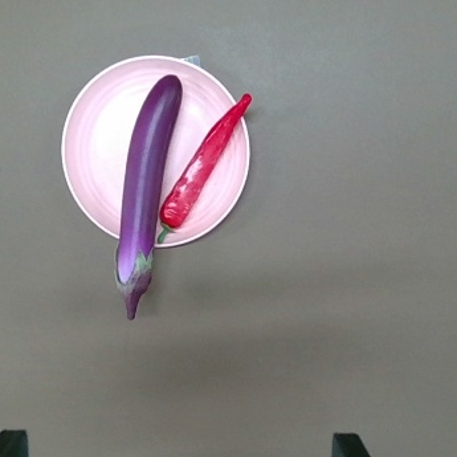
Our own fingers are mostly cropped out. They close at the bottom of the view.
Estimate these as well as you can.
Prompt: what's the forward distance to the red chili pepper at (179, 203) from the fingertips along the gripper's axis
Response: Roughly 38.5 centimeters ahead of the tips.

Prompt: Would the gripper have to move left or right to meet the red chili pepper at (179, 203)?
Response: I'd say left.

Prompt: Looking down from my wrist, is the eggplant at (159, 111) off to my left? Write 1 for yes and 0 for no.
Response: 1

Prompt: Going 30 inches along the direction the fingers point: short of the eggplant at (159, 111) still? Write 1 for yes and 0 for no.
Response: 0

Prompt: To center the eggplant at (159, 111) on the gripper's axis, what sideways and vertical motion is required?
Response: The sideways and vertical offset from the gripper's axis to the eggplant at (159, 111) is 4.6 centimeters left and 17.0 centimeters up.

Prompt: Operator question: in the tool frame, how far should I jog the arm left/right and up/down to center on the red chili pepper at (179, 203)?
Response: The gripper should go 2.8 centimeters left and 7.7 centimeters up.

